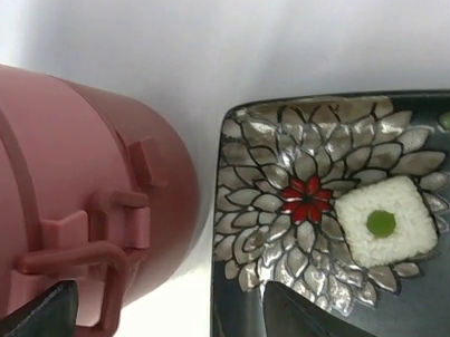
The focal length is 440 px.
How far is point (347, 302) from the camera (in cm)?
25.4
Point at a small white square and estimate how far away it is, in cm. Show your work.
Location: (394, 195)
Edge pixels: (373, 184), (399, 260)
Apparent span = sqrt((399 - 373)**2 + (260 - 184)**2) = 80 px
Real span ~ 4.0 cm
Distance from the camera = focal length * real span / apparent span = 440 * 4.0 / 80 = 22.0 cm
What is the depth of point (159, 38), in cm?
29.0
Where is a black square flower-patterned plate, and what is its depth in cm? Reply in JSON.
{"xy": [449, 302], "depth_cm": 23.0}
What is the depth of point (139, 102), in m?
0.276
